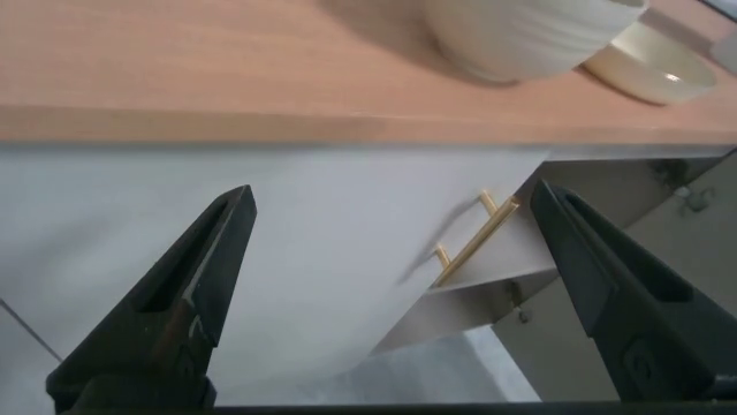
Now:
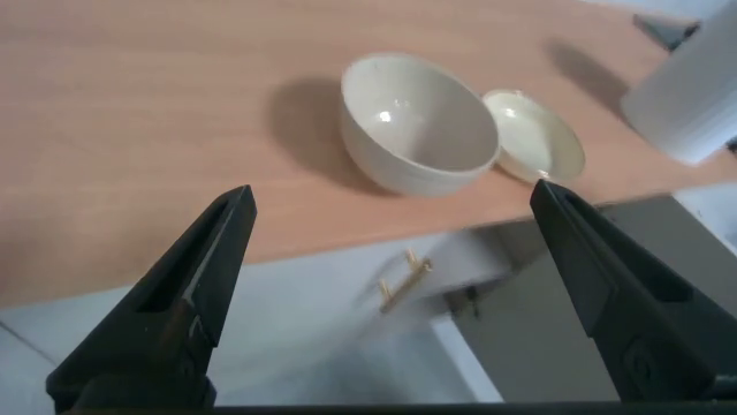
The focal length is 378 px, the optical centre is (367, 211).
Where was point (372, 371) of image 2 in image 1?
[401, 384]
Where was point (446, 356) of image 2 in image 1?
[482, 371]
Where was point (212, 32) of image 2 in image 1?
out of view
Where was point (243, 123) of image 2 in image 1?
out of view
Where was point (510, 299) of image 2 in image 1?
[564, 298]
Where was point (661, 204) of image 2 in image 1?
out of view
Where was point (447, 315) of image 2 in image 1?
[485, 321]
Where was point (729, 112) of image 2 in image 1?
out of view
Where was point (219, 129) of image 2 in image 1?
out of view
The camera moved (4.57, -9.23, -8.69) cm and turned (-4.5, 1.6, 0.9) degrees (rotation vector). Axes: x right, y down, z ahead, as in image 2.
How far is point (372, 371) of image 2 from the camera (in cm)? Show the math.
Match in image 1: (401, 384)
Lens distortion: small
With the camera's turn undone = (401, 384) rotated by (4.5, -1.6, -0.9) degrees = (392, 348)
Shift in y = 348 - 371 = -23 px
Pixels from centre = 348 - 211 = 137 px
Depth = (focal length * move down - pixels from centre * move ahead) / shift = (378 * (-9.23) - 137 * (-8.69)) / (-23) = (-3488.94 - (-1190.53)) / (-23) = -2298.41 / (-23) = 99.9 cm
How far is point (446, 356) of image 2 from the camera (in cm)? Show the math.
Match in image 1: (482, 371)
Lens distortion: small
With the camera's turn undone = (482, 371) rotated by (4.5, -1.6, -0.9) degrees = (470, 334)
Shift in x = 470 - 446 = 24 px
Pixels from centre = 470 - 367 = 103 px
Depth = (focal length * move right - pixels from centre * move ahead) / shift = (378 * 4.57 - 103 * (-8.69)) / 24 = (1727.46 - (-895.07)) / 24 = 2622.53 / 24 = 109.3 cm
